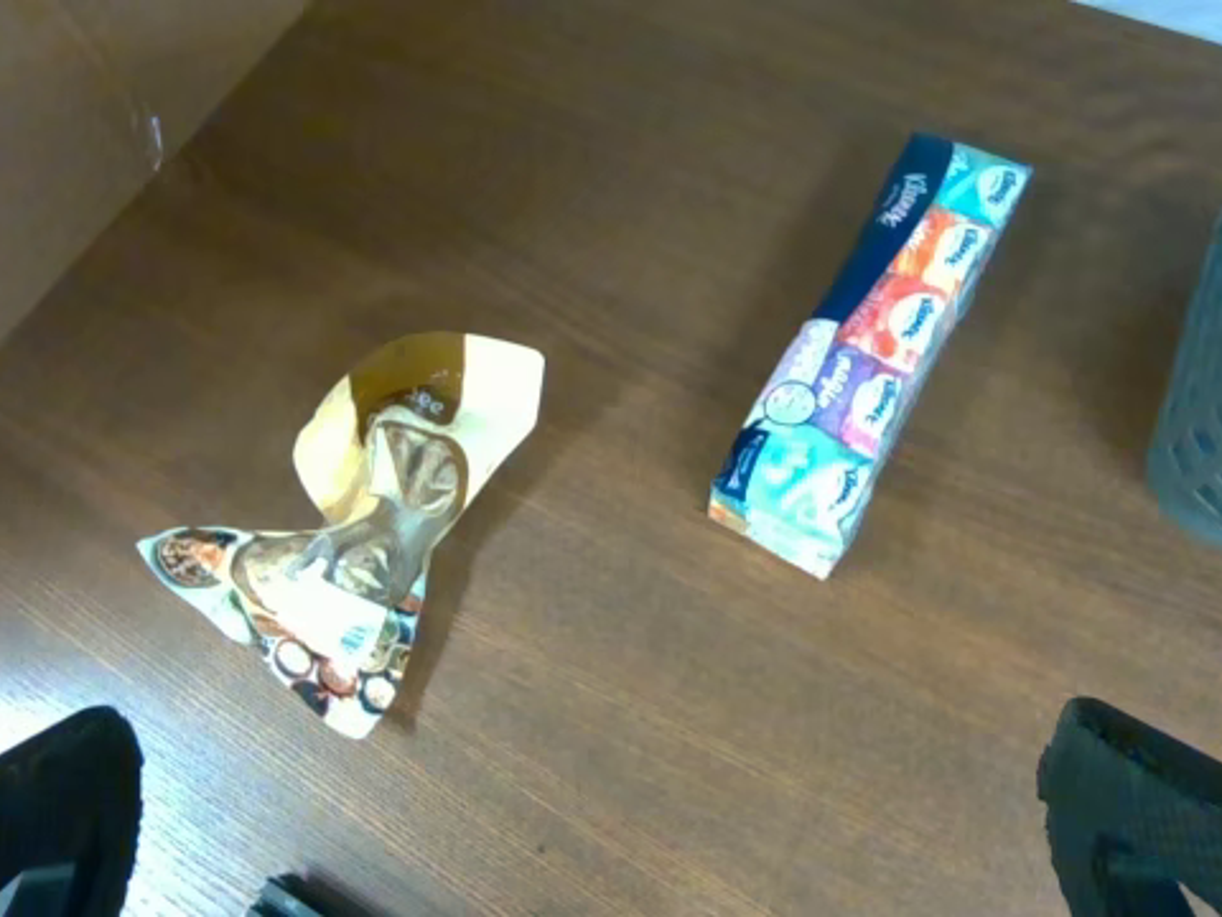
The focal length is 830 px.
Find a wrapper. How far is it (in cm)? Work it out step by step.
Location: (421, 421)
Edge pixels: (247, 645), (505, 343)
Span in pixels = √((505 - 247)² + (645 - 343)²) = 397 px
Real span ≈ 20.0 cm
Depth = focal length × real span / span in pixels = 830 × 20.0 / 397 = 41.8 cm
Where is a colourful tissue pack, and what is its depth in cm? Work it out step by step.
Location: (813, 447)
Edge pixels: (813, 317), (925, 373)
Span in pixels = √((925 - 813)² + (373 - 317)²) = 125 px
Real span ≈ 6.4 cm
Depth = focal length × real span / span in pixels = 830 × 6.4 / 125 = 42.5 cm
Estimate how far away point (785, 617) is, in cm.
43.7
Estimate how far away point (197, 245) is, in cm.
55.0
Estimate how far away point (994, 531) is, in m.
0.450
